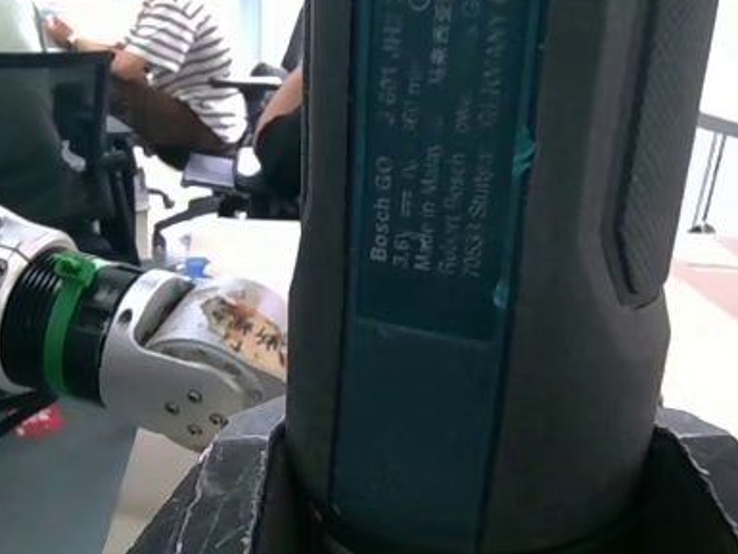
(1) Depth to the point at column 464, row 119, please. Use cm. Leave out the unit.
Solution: 6.1
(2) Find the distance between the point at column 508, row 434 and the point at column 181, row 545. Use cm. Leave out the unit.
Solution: 2.9
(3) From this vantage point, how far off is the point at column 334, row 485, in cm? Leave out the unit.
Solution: 7.2
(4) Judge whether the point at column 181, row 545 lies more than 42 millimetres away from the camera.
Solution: yep
